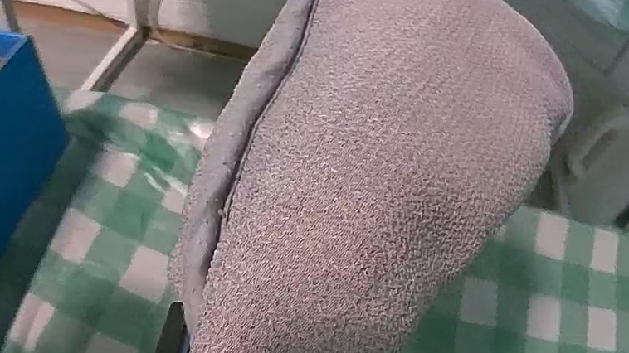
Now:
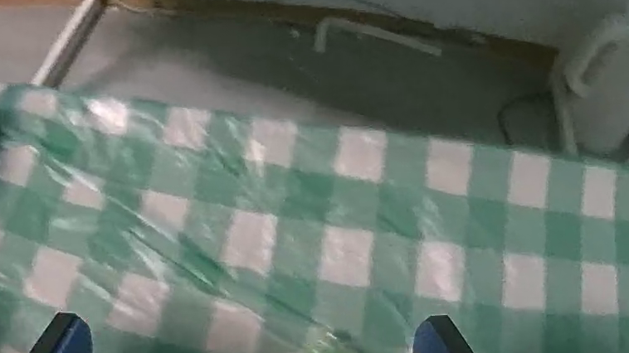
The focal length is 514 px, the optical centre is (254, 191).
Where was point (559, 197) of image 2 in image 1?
[573, 252]
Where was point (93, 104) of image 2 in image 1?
[192, 125]
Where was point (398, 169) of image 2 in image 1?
hidden
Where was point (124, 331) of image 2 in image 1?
hidden
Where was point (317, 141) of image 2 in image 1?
hidden
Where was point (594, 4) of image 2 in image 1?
[600, 96]
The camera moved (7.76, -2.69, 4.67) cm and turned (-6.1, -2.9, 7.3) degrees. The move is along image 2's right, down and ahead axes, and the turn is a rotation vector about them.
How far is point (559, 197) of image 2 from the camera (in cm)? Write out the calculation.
In image 1: (573, 252)
Lens distortion: too large to triangulate
Depth by eye ≈ 30.7 cm
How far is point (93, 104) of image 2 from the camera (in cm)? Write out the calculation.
In image 1: (192, 125)
Lens distortion: too large to triangulate
Depth by eye ≈ 34.9 cm
